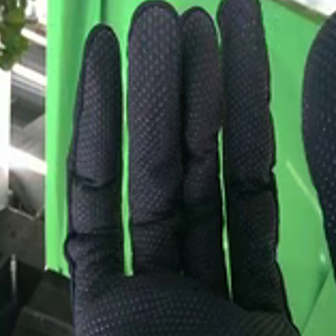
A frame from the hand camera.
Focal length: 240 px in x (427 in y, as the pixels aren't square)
### Please verify whether the lens is less than 3 m from the surface at (283, 157).
yes

### Tell me the distance from the camera to the surface at (285, 125). Use m. A rough figure will do. Number only.
1.1

### 2 m: is the surface at (56, 24) farther than that from the camera?
no

### Which object has the greater depth, the surface at (18, 48) or the surface at (60, 170)?
surface at (18, 48)

### What distance separates the surface at (56, 24) from the surface at (28, 187)? Use m. A rough figure will do. Number only.
2.3

### What's the camera's distance to the surface at (28, 187)? Use m. A rough figure will do. Number only.
3.1

### What's the distance to the surface at (5, 180) from the camera position? Use m. A rough figure will do. Number only.
3.1

